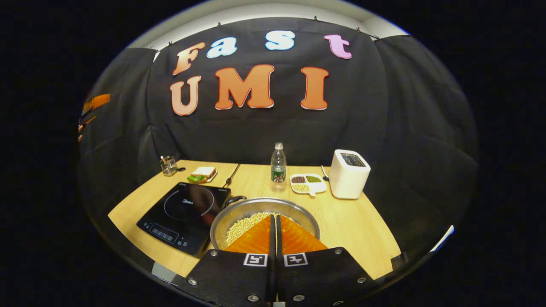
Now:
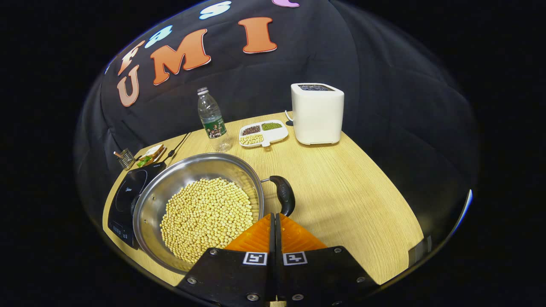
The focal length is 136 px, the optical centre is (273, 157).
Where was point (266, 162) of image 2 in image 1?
[310, 206]
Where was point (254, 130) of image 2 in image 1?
[300, 180]
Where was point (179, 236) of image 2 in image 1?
hidden
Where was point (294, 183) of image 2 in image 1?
[329, 222]
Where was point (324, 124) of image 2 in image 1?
[352, 186]
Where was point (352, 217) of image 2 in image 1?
[359, 243]
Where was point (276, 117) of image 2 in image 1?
[315, 171]
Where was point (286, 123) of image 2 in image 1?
[323, 178]
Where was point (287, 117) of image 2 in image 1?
[323, 172]
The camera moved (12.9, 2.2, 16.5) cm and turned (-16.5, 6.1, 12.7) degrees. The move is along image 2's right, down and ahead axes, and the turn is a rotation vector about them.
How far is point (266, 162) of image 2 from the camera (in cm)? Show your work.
Match in image 1: (310, 206)
Lens distortion: too large to triangulate
Depth ≈ 33.5 cm
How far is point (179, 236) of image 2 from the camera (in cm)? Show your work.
Match in image 1: hidden, so can't triangulate
Depth ≈ 16.9 cm
